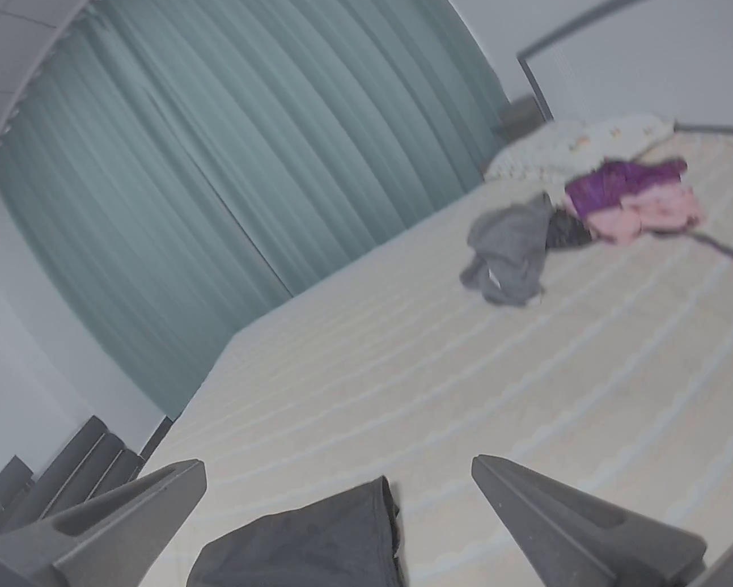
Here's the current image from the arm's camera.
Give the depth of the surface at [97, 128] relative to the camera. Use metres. 1.269 metres
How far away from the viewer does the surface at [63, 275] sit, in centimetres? 154.6 centimetres
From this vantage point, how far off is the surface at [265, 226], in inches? 63.5 inches
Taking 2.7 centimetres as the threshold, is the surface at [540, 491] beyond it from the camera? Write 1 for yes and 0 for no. 1
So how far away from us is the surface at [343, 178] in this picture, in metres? 1.558 metres
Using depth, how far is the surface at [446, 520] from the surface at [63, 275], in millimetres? 2731 millimetres
